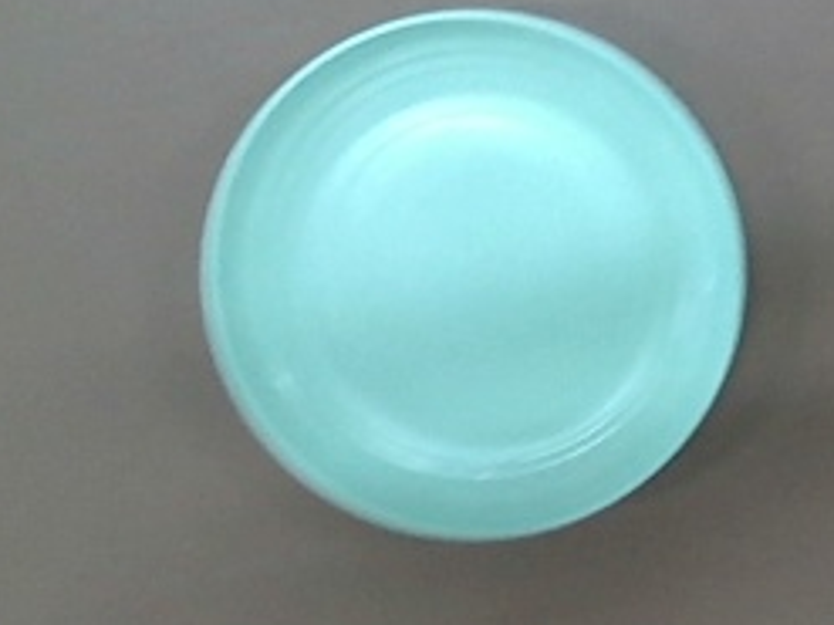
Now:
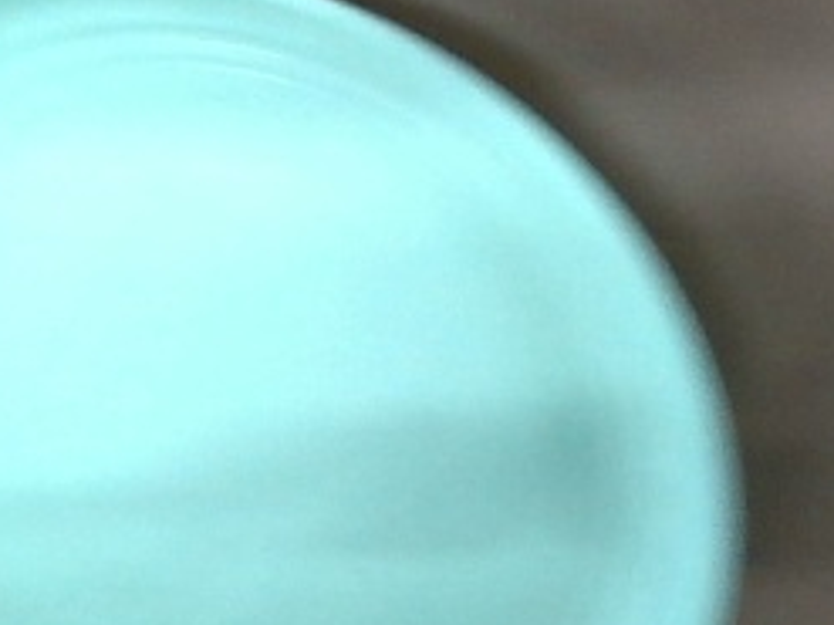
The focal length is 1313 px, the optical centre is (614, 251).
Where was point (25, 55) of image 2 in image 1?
[409, 57]
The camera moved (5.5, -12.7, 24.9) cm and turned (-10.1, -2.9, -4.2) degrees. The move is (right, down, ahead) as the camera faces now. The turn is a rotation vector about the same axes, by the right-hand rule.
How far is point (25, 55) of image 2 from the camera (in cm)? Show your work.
Same point in image 1: (409, 57)
Lens distortion: small
With the camera's turn undone = (409, 57) rotated by (10.1, 2.9, 4.2) degrees = (493, -199)
Parallax in x = 493 - 25 = 468 px
Pixels from centre = 493 - 614 = -121 px
Depth = (focal length · move right - pixels from centre · move ahead) / parallax = (1313 · 5.5 - (-121) · 24.9) / 468 = (7221.5 - (-3012.9)) / 468 = 10234.4 / 468 = 21.9 cm
